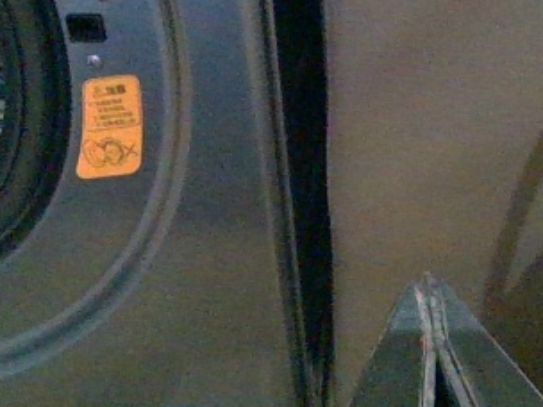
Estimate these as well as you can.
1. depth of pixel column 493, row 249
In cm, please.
The z-distance from the camera to pixel column 493, row 249 is 43.3 centimeters.
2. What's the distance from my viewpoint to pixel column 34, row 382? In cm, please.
From where the picture was taken, pixel column 34, row 382 is about 52.7 centimeters away.
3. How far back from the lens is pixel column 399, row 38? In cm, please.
The estimated depth of pixel column 399, row 38 from the camera is 36.2 centimeters.
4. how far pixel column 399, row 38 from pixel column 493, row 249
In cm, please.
The vector from pixel column 399, row 38 to pixel column 493, row 249 has a length of 15.3 centimeters.
